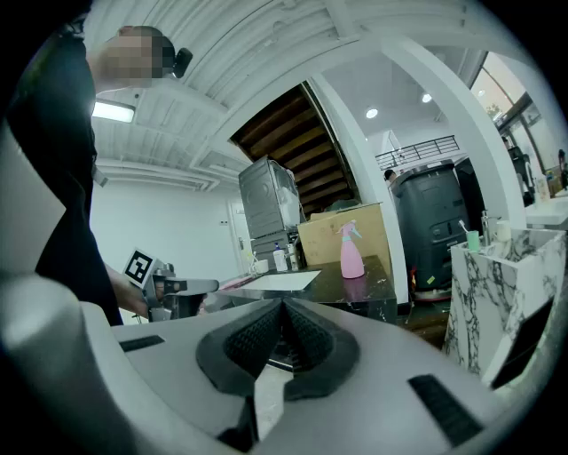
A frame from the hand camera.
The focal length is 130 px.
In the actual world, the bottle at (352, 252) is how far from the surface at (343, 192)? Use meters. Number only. 2.363
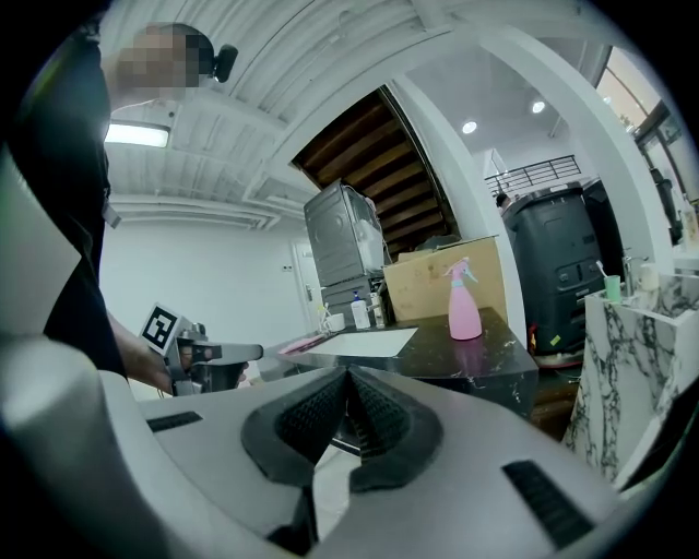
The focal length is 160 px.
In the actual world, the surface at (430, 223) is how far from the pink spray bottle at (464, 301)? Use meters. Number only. 2.240
